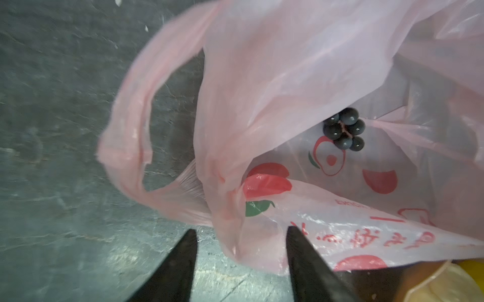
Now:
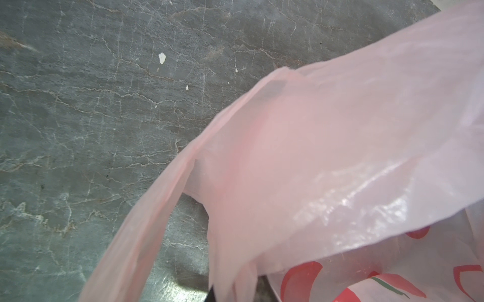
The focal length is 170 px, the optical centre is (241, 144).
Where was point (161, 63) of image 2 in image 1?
[117, 4]
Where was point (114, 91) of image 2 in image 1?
[71, 31]
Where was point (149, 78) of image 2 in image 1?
[107, 19]
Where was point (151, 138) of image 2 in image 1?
[115, 77]
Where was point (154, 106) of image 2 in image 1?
[115, 47]
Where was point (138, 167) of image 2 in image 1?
[105, 104]
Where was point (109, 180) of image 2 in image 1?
[77, 116]
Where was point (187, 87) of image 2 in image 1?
[146, 29]
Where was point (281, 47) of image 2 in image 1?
out of view
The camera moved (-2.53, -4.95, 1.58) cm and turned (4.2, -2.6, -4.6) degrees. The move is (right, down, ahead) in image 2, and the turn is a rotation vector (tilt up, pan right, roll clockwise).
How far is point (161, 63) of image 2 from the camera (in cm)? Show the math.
Match in image 1: (117, 4)
Lens distortion: small, but non-square pixels can throw off triangulation
Depth by eye: about 15.8 cm
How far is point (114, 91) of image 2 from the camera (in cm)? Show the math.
Match in image 1: (71, 31)
Lens distortion: small, but non-square pixels can throw off triangulation
Depth by eye: about 14.6 cm
